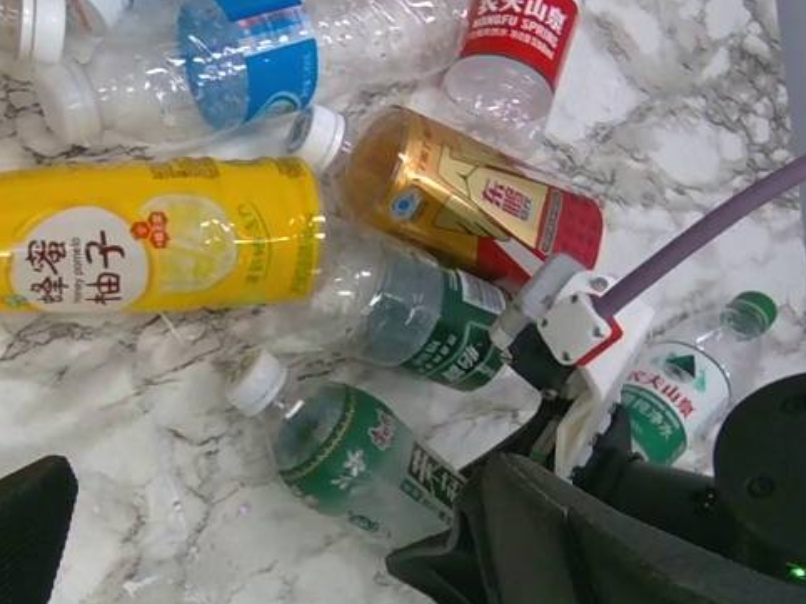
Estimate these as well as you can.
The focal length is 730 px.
**Would you say the claw sits to the right of the yellow bottle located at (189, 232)?**
yes

**In the frame, is the yellow bottle to the right or to the left of the green label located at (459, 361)?**
left

**Starting from the yellow bottle, which way in the image do you go to reach the green label: up or down?**
down

